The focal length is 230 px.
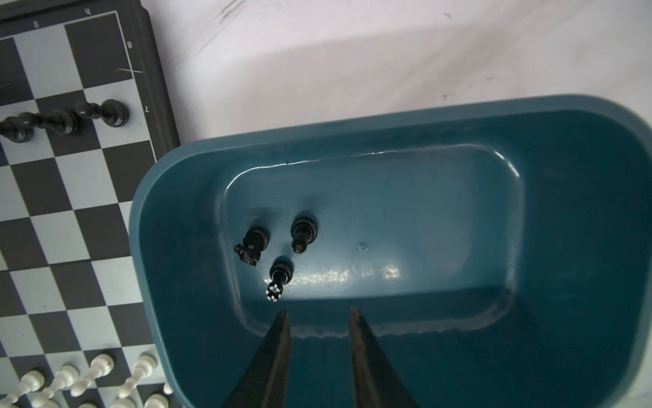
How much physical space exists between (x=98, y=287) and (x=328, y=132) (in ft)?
0.689

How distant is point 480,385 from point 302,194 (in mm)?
165

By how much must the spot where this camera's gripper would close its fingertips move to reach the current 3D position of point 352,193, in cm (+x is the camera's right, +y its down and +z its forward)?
(2.6, -5.0, 7.1)

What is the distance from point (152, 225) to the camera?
0.119 meters

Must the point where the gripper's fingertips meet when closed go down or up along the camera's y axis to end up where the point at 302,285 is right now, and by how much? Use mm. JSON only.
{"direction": "down", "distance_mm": 19}

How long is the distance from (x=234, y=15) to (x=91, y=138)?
0.122 meters

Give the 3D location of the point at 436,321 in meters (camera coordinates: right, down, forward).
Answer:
(0.094, 0.094, 0.179)

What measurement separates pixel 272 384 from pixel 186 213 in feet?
0.369

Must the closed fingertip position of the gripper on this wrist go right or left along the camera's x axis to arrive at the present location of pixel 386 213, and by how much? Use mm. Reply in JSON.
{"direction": "right", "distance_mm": 51}

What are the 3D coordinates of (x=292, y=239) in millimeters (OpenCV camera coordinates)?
(-19, 33, 175)

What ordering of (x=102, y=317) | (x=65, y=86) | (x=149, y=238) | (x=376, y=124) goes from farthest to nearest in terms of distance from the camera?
(x=102, y=317) → (x=65, y=86) → (x=149, y=238) → (x=376, y=124)

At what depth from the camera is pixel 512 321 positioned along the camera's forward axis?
0.166m

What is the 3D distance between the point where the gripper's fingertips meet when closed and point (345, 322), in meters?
0.105

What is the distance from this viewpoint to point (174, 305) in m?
0.132

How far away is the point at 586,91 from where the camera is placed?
0.146 meters

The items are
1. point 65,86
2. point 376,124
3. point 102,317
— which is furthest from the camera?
point 102,317

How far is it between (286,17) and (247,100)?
0.056m

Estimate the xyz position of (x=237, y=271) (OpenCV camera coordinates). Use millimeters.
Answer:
(-63, 58, 182)

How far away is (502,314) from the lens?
17.1 centimetres

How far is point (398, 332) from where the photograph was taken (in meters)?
0.180

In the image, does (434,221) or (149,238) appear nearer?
(149,238)

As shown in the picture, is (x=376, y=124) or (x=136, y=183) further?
(x=136, y=183)

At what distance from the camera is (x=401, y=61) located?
0.491 ft

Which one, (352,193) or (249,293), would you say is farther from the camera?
(249,293)

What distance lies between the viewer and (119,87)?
0.145 metres

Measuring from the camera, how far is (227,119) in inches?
6.45

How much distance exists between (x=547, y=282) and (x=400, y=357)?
108mm
